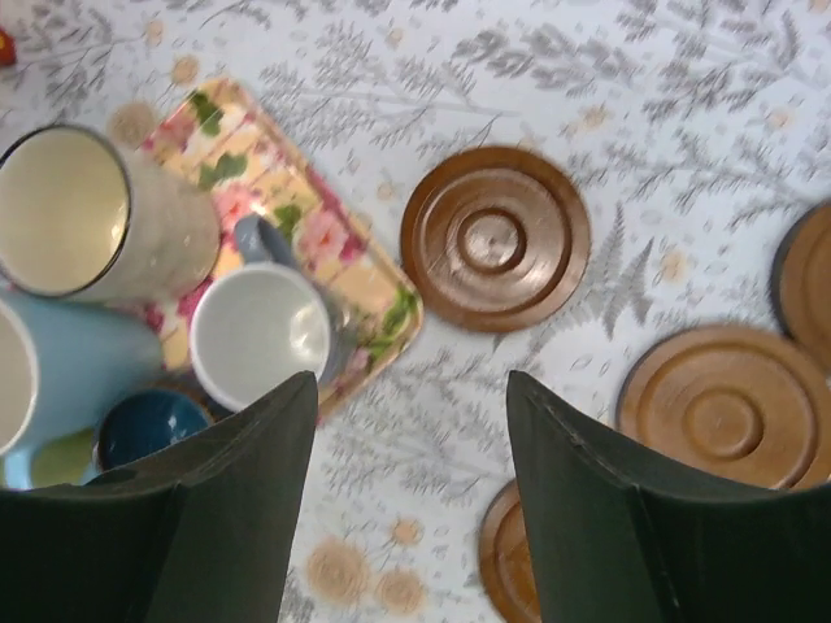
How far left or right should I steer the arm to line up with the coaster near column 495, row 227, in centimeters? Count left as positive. -4.7
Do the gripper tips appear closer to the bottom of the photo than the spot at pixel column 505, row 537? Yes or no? no
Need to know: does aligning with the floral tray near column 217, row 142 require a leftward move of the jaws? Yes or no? yes
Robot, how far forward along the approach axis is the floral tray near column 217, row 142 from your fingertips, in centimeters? 22.0
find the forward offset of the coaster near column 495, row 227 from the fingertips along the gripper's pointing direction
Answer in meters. 0.151
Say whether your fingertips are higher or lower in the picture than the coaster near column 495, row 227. lower
